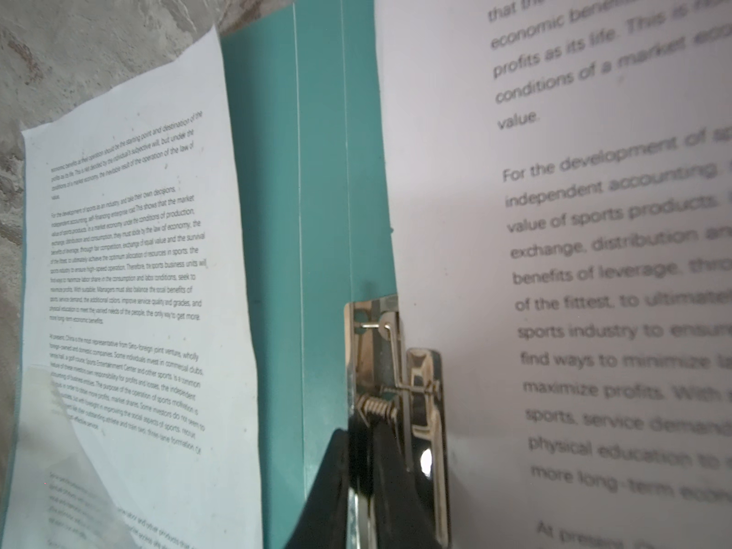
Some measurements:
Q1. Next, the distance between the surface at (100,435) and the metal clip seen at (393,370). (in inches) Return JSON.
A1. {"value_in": 6.9}

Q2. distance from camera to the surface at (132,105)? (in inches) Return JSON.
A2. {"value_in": 6.1}

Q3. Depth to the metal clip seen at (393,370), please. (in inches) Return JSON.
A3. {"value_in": 3.6}

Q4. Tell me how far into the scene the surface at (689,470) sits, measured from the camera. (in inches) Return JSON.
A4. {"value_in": 2.7}

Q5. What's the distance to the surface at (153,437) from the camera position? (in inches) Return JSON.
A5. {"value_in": 5.7}

